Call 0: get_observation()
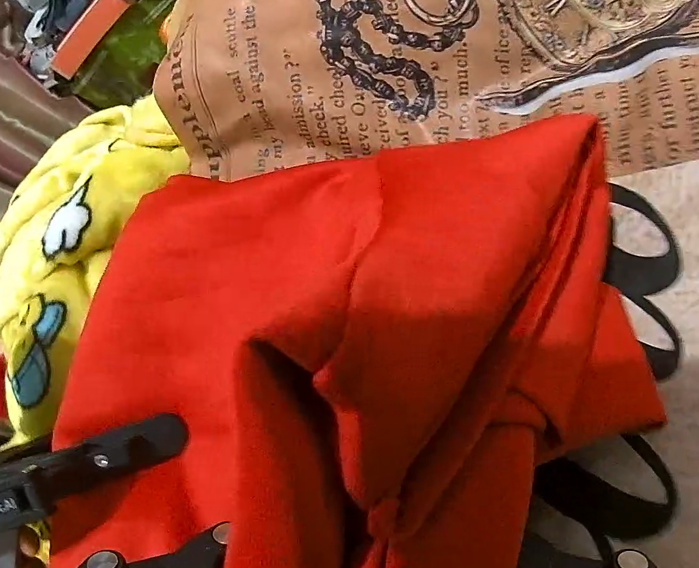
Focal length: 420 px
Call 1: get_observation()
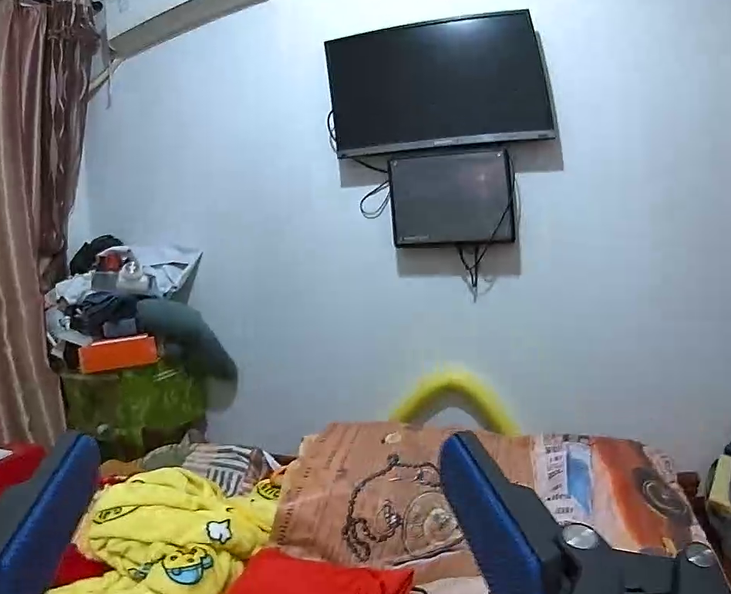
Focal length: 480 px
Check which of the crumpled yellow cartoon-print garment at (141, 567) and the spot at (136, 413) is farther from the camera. the spot at (136, 413)
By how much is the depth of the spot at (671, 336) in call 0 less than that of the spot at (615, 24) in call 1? 1.184 meters
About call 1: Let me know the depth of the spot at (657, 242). about 1.336 meters
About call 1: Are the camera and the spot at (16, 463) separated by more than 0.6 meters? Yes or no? yes
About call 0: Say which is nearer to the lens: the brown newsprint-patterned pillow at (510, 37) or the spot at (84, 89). the brown newsprint-patterned pillow at (510, 37)
